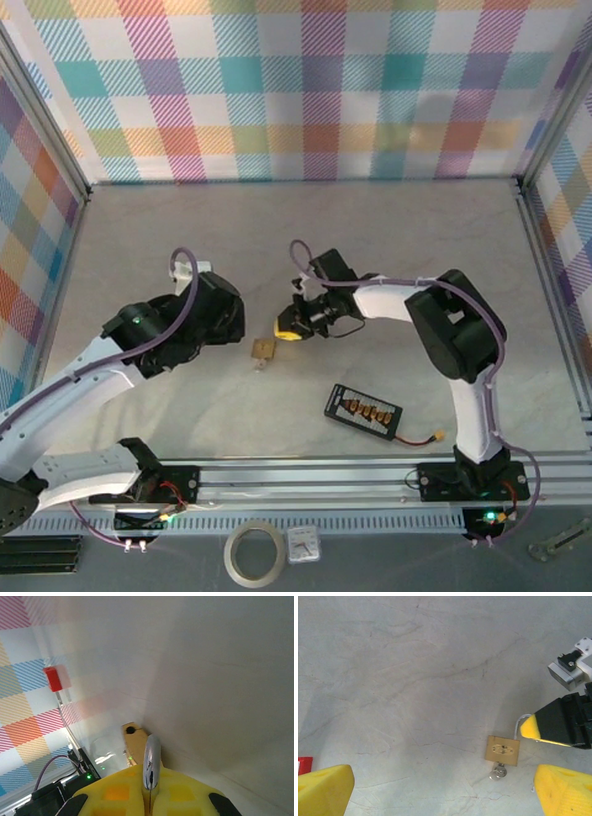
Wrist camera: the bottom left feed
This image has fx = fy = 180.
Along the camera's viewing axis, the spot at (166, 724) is 4.3in out.
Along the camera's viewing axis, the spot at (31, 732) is 23.7in out.
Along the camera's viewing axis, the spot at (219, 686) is 2.8in out.
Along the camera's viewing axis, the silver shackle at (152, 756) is 2.7in out.
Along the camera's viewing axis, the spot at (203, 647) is 2.8in out.
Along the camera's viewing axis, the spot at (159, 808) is 2.2in out.
